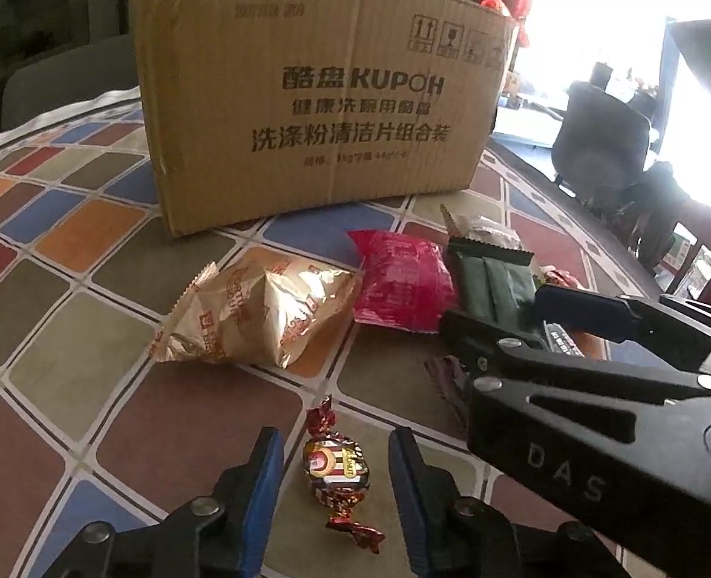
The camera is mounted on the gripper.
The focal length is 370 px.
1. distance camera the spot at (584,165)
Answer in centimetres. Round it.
Somewhere near 114 centimetres.
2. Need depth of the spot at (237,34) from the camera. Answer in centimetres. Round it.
Estimated at 14 centimetres.
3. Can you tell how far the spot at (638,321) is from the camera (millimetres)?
Looks like 118 millimetres.
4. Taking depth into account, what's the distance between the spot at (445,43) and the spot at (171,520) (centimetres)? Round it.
Straight line: 25 centimetres.
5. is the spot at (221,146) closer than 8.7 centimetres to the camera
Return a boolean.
false
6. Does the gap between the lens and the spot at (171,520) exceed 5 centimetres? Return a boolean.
true
